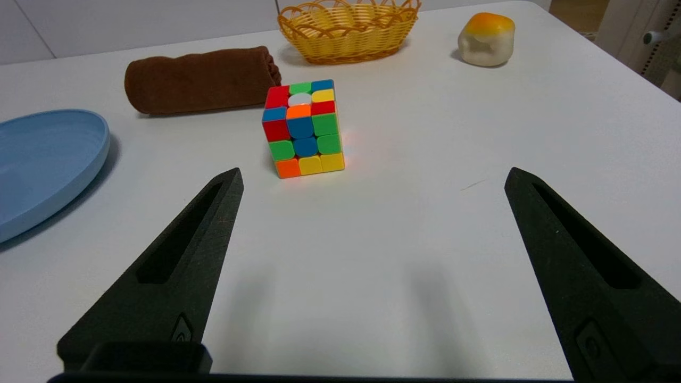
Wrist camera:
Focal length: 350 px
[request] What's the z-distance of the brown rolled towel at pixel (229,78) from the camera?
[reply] 14.1 inches
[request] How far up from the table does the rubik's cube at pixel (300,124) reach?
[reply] 2.2 inches
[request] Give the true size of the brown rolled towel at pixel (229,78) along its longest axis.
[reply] 6.6 inches
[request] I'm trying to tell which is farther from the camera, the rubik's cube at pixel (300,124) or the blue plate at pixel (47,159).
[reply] the blue plate
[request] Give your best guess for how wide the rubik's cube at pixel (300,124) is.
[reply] 2.2 inches
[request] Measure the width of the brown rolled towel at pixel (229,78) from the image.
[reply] 2.3 inches
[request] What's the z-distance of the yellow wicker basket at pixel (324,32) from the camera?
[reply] 16.1 inches
